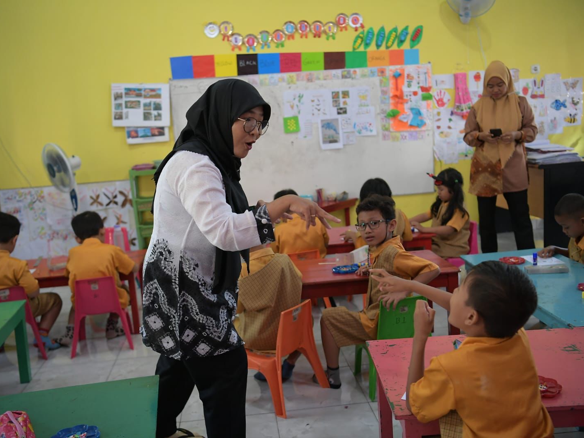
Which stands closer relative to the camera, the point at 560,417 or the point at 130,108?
the point at 560,417

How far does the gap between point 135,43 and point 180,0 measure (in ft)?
2.12

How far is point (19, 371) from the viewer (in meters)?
3.54

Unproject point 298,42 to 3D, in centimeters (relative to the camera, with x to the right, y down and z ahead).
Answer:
(7, -189, 593)

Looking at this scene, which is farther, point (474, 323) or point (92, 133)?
point (92, 133)

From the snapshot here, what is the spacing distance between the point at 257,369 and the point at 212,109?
5.19 feet

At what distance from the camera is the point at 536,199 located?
546 centimetres

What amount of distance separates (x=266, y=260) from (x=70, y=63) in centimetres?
402

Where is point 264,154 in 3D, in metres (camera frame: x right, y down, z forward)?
(-0.31, -0.71, 6.06)

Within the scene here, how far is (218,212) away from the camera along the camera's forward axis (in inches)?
60.0

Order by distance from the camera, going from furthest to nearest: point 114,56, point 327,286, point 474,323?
point 114,56 → point 327,286 → point 474,323

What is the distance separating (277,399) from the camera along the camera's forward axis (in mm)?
2865

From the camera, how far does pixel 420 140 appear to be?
20.3 ft

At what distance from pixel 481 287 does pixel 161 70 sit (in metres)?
4.99

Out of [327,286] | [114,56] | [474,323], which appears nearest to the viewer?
[474,323]

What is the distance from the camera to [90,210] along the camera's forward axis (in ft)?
19.0

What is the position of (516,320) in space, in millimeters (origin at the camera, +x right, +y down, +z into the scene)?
(607, 275, 1505)

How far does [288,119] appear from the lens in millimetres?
6012

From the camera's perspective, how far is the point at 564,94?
20.7 feet

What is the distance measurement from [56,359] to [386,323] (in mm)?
2452

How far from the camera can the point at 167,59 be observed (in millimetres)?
5789

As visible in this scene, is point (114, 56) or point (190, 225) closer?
point (190, 225)

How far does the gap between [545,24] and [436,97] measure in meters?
1.48
